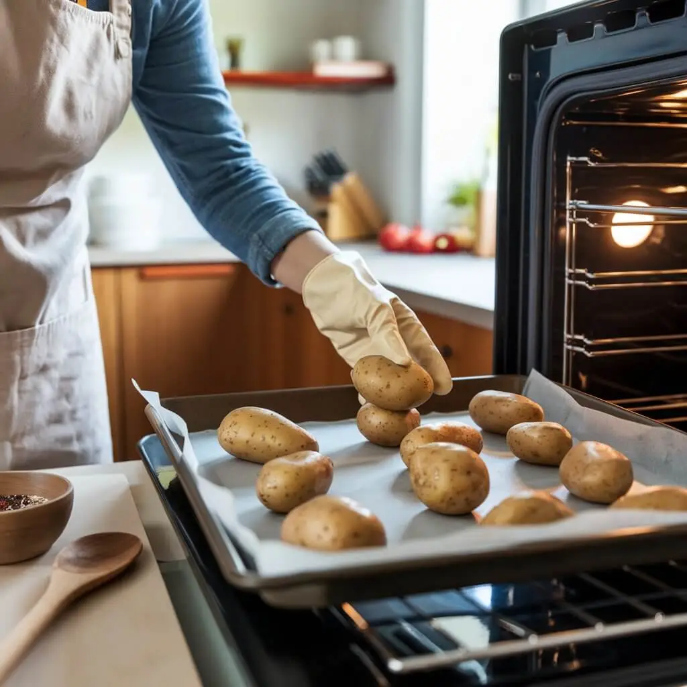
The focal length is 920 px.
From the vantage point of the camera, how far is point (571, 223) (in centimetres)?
108

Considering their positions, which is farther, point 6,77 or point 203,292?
point 203,292

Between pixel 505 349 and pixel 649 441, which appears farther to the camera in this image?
pixel 505 349

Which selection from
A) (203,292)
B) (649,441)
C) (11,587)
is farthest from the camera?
(203,292)

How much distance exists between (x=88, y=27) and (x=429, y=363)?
0.61m

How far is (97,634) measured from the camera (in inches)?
26.8

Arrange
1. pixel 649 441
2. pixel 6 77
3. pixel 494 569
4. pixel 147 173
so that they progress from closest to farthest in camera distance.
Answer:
pixel 494 569 → pixel 649 441 → pixel 6 77 → pixel 147 173

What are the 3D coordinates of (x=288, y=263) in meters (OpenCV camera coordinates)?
(-0.08, -0.11, 1.26)

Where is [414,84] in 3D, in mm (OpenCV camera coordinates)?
(253, -928, 3307)

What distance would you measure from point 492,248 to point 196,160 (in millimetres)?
1729

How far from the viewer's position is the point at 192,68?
133 centimetres

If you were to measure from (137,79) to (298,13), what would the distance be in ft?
8.05

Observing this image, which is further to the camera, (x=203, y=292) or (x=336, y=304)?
(x=203, y=292)

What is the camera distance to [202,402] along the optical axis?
1.07 m

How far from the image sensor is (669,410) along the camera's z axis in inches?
46.0

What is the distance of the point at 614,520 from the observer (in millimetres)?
694

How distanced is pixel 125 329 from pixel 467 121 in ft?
4.60

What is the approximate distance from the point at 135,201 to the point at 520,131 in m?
2.31

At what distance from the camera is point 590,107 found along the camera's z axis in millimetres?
1047

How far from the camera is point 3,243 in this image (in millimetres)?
1202

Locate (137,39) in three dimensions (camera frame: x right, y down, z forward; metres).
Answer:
(-0.28, -0.42, 1.27)

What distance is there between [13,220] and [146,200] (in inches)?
80.7

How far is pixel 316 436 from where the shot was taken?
1.08 meters
